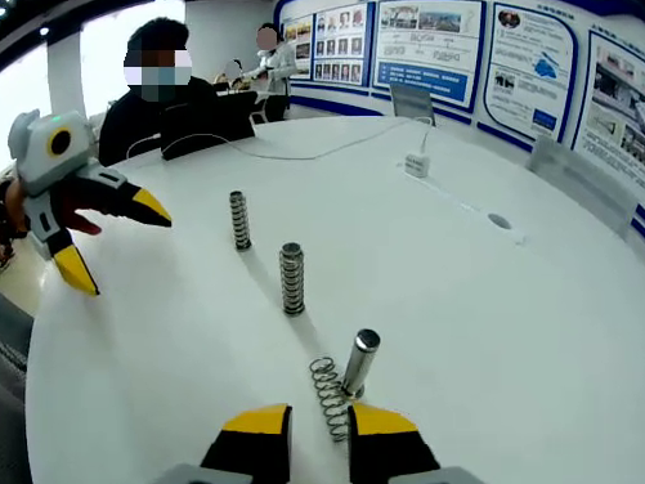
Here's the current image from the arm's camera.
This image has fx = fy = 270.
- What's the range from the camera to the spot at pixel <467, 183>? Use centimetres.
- The camera is separated from the spot at pixel <467, 183> by 45.9 centimetres.
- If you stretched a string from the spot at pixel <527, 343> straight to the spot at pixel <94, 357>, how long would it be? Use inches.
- Straight-line distance, the spot at pixel <527, 343> to the spot at pixel <94, 357>: 14.0 inches.
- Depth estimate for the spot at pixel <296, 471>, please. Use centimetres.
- Measured from the camera, the spot at pixel <296, 471> is 10.3 centimetres away.
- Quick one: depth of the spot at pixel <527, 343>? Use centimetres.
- The distance from the camera to the spot at pixel <527, 343> is 17.2 centimetres.
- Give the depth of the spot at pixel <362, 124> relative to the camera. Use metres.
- The spot at pixel <362, 124> lies at roughly 0.809 metres from the camera.
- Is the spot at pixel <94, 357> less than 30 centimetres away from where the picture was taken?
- Yes
